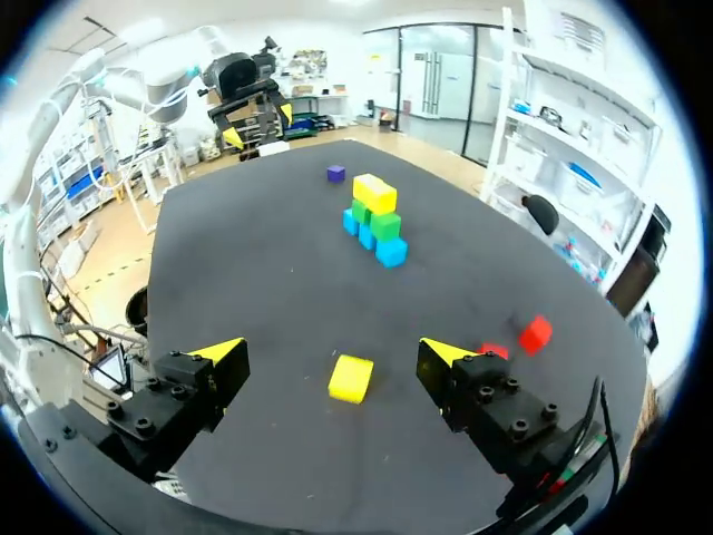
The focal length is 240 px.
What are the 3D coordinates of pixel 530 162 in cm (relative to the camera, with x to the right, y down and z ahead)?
(117.3, -60.4, 101.1)

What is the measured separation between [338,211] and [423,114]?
430.2 centimetres

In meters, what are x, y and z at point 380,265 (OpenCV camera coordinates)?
(0.053, 0.008, 0.316)

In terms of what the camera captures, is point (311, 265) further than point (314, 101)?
No

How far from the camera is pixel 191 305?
0.853 feet

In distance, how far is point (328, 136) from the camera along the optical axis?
3.713 meters

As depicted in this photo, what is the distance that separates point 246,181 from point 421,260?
459 millimetres

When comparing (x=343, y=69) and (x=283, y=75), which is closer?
(x=283, y=75)

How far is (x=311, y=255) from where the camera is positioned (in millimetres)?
331

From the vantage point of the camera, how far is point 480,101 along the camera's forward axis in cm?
257.4

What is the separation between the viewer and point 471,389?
0.057m

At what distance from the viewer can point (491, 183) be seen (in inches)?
52.96

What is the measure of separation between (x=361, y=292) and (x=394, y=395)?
0.425 feet

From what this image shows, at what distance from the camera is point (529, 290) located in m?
0.273

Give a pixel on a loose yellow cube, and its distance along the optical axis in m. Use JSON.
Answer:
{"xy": [351, 377], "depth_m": 0.174}

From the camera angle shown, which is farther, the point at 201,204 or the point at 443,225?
the point at 201,204

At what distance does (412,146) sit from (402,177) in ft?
11.135

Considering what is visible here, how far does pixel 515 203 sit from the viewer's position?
1268mm
